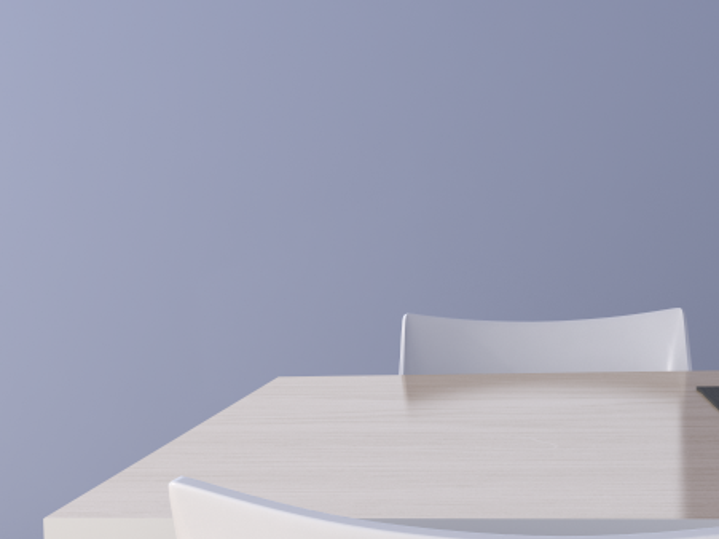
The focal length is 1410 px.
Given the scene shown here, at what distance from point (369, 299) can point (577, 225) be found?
0.58 metres

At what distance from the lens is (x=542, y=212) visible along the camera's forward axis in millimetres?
3696

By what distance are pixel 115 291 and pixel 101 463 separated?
18.8 inches

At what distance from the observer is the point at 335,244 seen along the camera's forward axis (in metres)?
3.76

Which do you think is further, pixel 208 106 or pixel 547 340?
pixel 208 106

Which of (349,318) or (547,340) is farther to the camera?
(349,318)

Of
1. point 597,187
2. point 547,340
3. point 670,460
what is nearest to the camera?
point 670,460

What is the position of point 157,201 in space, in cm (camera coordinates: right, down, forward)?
(-55, -18, 382)

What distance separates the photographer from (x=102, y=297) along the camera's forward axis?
12.6 feet

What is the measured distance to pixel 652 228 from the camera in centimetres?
366

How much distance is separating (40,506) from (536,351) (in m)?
2.05

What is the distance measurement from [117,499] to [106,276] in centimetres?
276

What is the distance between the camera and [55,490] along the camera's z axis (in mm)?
3882

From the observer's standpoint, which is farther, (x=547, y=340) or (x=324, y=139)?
(x=324, y=139)

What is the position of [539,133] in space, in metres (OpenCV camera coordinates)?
(0.47, -0.35, 3.69)

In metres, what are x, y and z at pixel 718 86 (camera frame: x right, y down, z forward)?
(0.91, -0.46, 3.63)

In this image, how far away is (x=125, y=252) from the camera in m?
3.83

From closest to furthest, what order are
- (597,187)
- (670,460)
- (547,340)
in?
(670,460)
(547,340)
(597,187)

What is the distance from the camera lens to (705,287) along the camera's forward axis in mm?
3652

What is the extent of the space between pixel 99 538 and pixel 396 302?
2.71 metres

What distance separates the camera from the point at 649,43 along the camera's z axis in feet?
12.0

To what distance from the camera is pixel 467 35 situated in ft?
12.2

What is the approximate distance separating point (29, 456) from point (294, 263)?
920mm
